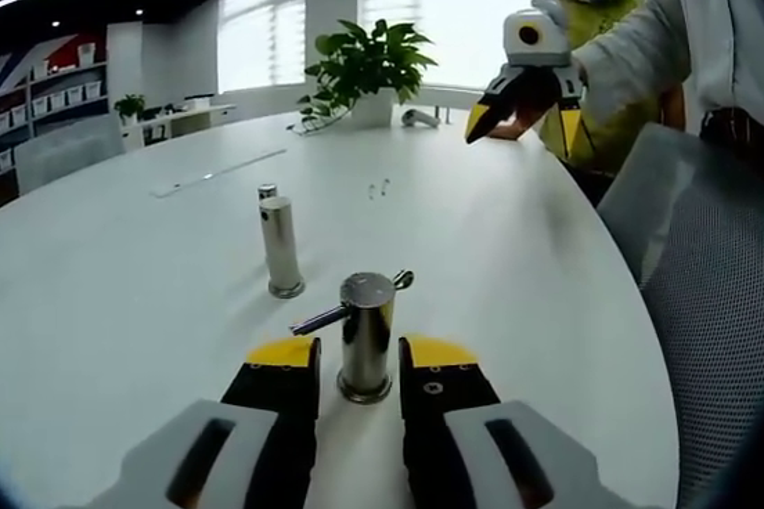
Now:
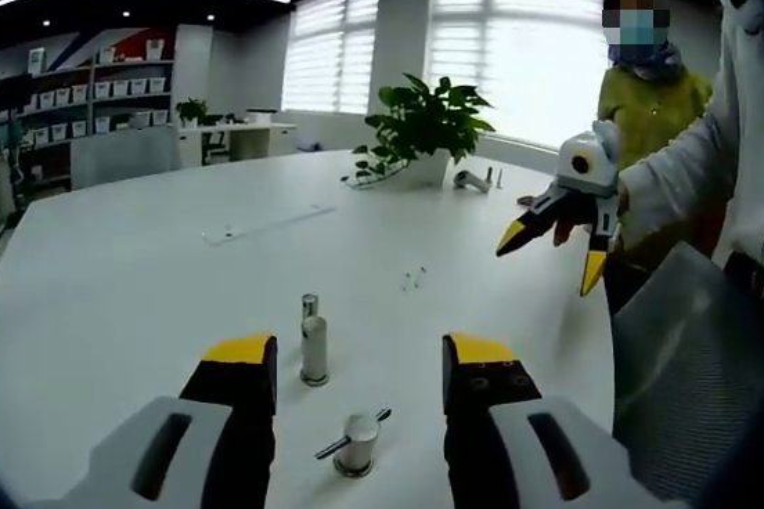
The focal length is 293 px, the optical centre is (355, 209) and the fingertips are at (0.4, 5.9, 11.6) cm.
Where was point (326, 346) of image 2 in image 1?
[295, 243]
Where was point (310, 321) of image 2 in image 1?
[269, 201]
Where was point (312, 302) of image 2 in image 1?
[270, 189]
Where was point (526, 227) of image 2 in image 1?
[489, 108]
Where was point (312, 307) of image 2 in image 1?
[271, 198]
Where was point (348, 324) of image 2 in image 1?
[317, 233]
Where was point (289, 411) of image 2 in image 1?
[262, 329]
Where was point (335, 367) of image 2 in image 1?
[311, 274]
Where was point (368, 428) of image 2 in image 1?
[378, 289]
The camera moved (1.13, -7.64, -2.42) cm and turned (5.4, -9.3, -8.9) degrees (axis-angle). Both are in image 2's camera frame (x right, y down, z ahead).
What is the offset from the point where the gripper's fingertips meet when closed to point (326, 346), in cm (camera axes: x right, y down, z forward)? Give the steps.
In image 1: (295, 243)
Lens distortion: too large to triangulate
Estimated depth ≈ 21.0 cm
Right of the camera ≈ -2.3 cm
Down from the camera ≈ 10.7 cm
From the fingertips = (right, down, depth) - fingertips = (-2.3, 10.7, 21.0) - (0.4, 5.9, 11.6) = (-2.7, 4.8, 9.4) cm
Is that point where the fingertips would close? no
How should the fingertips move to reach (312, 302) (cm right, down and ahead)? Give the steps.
In image 1: (270, 189)
Lens distortion: small
With the camera's turn undone = (270, 189) rotated by (-5.4, 9.3, 8.9) degrees = (322, 208)
Shift in y = 208 - 302 = -94 px
Pixels from centre = 208 - 209 = -1 px
Depth = (focal length · move down - pixels from centre · move ahead) / shift = (293 · (-7.64) - (-1) · (-2.42)) / (-94) = (-2238.52 - 2.42) / (-94) = -2240.94 / (-94) = 23.8 cm
Right of the camera ≈ -3.7 cm
Down from the camera ≈ 7.9 cm
From the fingertips = (right, down, depth) - fingertips = (-3.7, 7.9, 23.8) - (0.4, 5.9, 11.6) = (-4.1, 2.0, 12.2) cm
Is that point where the fingertips would close? no
